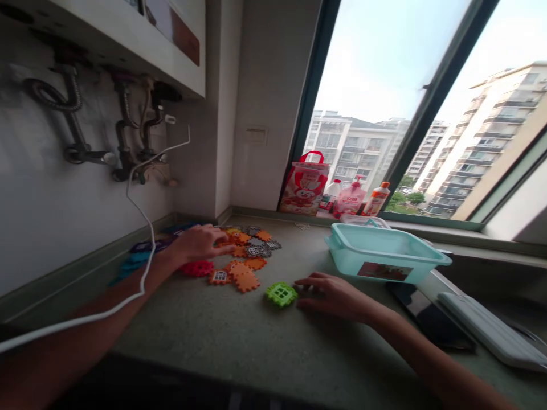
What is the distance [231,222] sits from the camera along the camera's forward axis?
2.354 feet

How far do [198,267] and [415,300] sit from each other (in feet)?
1.664

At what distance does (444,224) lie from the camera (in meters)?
0.887

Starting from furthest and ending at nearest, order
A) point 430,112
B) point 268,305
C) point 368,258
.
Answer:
point 430,112, point 368,258, point 268,305

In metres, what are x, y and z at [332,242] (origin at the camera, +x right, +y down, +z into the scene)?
(0.163, 0.140, 0.517)

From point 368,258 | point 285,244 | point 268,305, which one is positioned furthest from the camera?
point 285,244

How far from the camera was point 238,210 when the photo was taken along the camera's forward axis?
0.808 m

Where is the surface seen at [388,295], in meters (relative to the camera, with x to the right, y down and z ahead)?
(0.264, 0.275, 0.439)

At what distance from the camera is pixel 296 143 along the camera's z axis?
75.5cm

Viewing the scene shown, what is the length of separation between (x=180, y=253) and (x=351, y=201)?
2.286 feet

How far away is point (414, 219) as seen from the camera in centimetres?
88.5

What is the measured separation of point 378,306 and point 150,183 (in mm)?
648

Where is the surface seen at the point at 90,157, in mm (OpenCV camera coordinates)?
(-340, -117, 295)

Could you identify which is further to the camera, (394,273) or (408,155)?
(408,155)

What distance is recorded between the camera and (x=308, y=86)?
0.648 m

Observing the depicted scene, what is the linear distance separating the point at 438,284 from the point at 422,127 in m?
0.696

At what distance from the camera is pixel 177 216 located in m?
0.646

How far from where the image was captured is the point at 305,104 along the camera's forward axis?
2.233 feet

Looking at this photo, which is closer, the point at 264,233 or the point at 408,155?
the point at 264,233

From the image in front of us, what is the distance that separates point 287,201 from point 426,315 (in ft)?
1.789

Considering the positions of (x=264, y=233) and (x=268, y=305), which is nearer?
(x=268, y=305)

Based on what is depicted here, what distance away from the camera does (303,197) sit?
0.740 metres

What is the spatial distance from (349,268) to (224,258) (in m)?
0.332
